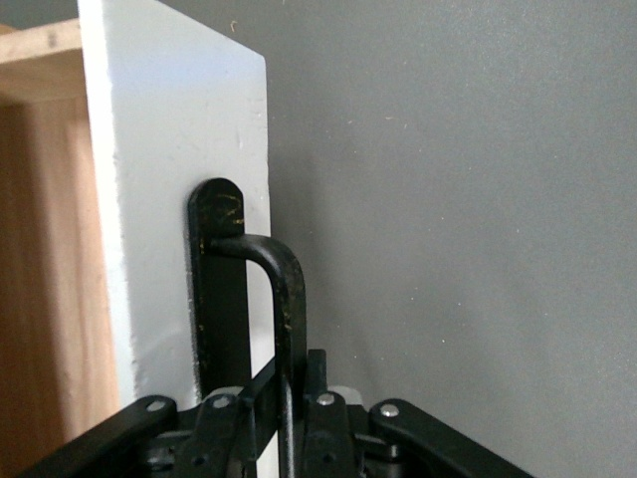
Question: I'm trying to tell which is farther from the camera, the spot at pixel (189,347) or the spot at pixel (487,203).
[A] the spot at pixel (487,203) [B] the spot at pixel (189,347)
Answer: A

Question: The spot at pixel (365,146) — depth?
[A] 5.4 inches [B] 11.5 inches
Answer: B

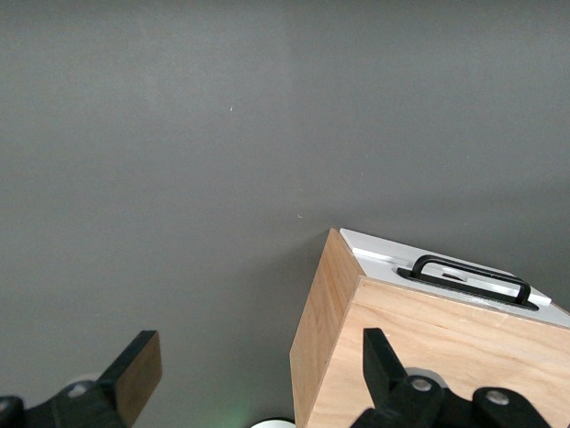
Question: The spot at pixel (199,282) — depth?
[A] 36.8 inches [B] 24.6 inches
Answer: B

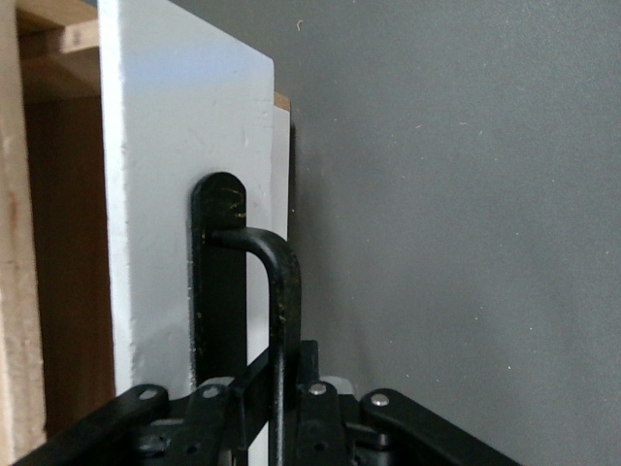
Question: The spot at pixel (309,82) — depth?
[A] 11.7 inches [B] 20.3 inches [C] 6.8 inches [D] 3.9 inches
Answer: A

